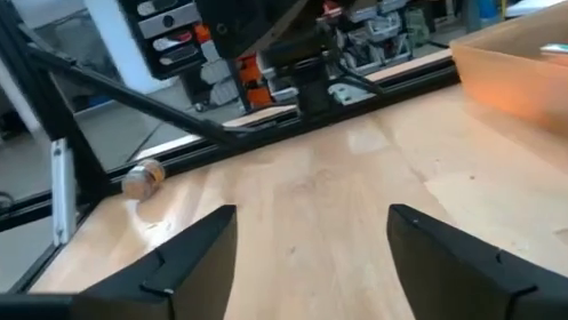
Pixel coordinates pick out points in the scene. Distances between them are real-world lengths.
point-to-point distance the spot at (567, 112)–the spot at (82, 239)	20.9in.
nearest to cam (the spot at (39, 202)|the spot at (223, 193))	The spot at (223, 193).
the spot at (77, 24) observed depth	185.0in.
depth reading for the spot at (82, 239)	18.1in.
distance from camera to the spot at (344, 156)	16.9in.
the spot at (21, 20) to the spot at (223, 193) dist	14.0in.
